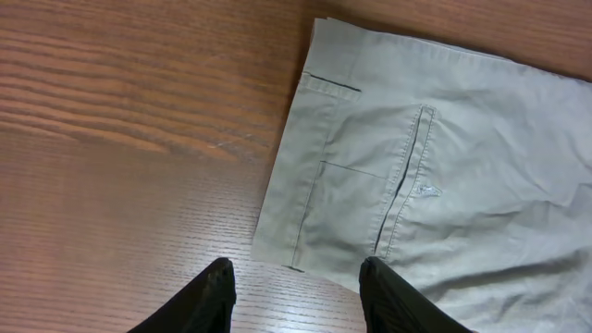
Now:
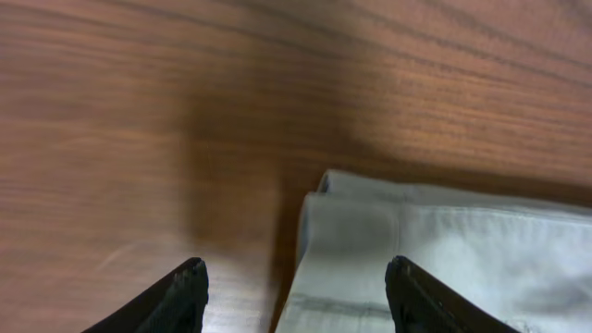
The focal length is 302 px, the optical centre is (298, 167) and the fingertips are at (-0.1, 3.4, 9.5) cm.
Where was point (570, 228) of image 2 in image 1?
[463, 55]
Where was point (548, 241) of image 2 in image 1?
[450, 64]
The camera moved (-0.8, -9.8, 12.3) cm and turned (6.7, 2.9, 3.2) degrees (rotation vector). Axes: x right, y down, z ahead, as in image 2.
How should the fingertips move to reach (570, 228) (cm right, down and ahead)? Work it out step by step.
Same point in image 1: (463, 55)
Lens distortion: small
Without the rotation = (463, 55) rotated by (-6.7, -2.9, -3.2) degrees = (433, 88)
Shift in y = 88 - 228 = -140 px
Pixels from centre = 88 - 167 = -79 px
Depth = (focal length · move down - pixels from centre · move ahead) / shift = (302 · (-9.8) - (-79) · 12.3) / (-140) = (-2959.6 - (-971.7)) / (-140) = -1987.9 / (-140) = 14.2 cm
Right of the camera ≈ 13.0 cm
Down from the camera ≈ 3.0 cm
Offset = (right, down, depth) - fingertips = (13.0, 3.0, 14.2) - (-0.1, 3.4, 9.5) = (13.1, -0.4, 4.7) cm
Between the fingers? no
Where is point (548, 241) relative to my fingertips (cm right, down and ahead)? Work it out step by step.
Same point in image 1: (450, 64)
Lens distortion: small
Without the rotation = (450, 64) rotated by (-6.7, -2.9, -3.2) degrees = (422, 97)
Shift in y = 97 - 241 = -144 px
Pixels from centre = 97 - 167 = -70 px
Depth = (focal length · move down - pixels from centre · move ahead) / shift = (302 · (-9.8) - (-70) · 12.3) / (-144) = (-2959.6 - (-861)) / (-144) = -2098.6 / (-144) = 14.6 cm
Right of the camera ≈ 12.3 cm
Down from the camera ≈ 3.7 cm
Offset = (right, down, depth) - fingertips = (12.3, 3.7, 14.6) - (-0.1, 3.4, 9.5) = (12.4, 0.3, 5.1) cm
Between the fingers? no
